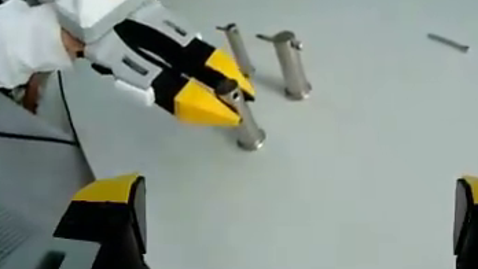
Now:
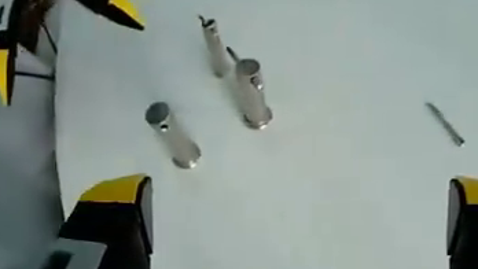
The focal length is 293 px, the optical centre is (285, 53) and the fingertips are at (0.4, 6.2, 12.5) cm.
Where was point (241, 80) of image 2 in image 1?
[280, 50]
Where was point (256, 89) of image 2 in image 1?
[295, 54]
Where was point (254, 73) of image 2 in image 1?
[291, 39]
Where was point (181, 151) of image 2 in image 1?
[248, 134]
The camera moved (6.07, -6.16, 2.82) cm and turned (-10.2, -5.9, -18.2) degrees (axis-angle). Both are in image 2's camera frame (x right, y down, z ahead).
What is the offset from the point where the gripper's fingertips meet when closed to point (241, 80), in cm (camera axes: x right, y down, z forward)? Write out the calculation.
Same point in image 1: (280, 50)
Lens distortion: small
With the camera's turn undone = (280, 50) rotated by (10.2, 5.9, 18.2) degrees = (320, 1)
Shift in x = 320 - 241 = 79 px
Pixels from centre = 320 - 285 = 35 px
Depth = (focal length * move right - pixels from centre * move ahead) / shift = (293 * 6.07 - 35 * 2.82) / 79 = (1778.51 - 98.7) / 79 = 1679.81 / 79 = 21.3 cm
Right of the camera = (x - centre x) * depth / focal length = (241 - 285) * 21.3 / 293 = -3.2 cm
Down from the camera = (y - centre y) * depth / focal length = (80 - 53) * 21.3 / 293 = 2.0 cm
From the fingertips = (right, down, depth) - fingertips = (-3.2, 2.0, 21.3) - (0.4, 6.2, 12.5) = (-3.6, -4.2, 8.8) cm
If I closed now, would that point be between the fingertips? no
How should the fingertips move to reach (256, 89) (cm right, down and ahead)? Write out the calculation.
Same point in image 1: (295, 54)
Lens distortion: small
With the camera's turn undone = (295, 54) rotated by (10.2, 5.9, 18.2) degrees = (333, 10)
Shift in y = 10 - 89 = -79 px
Pixels from centre = 10 - 53 = -43 px
Depth = (focal length * move down - pixels from centre * move ahead) / shift = (293 * (-6.16) - (-43) * 2.82) / (-79) = (-1804.88 - (-121.26)) / (-79) = -1683.62 / (-79) = 21.3 cm
Right of the camera = (x - centre x) * depth / focal length = (256 - 285) * 21.3 / 293 = -2.1 cm
Down from the camera = (y - centre y) * depth / focal length = (89 - 53) * 21.3 / 293 = 2.6 cm
From the fingertips = (right, down, depth) - fingertips = (-2.1, 2.6, 21.3) - (0.4, 6.2, 12.5) = (-2.5, -3.6, 8.8) cm
If I closed now, would that point be between the fingertips? no
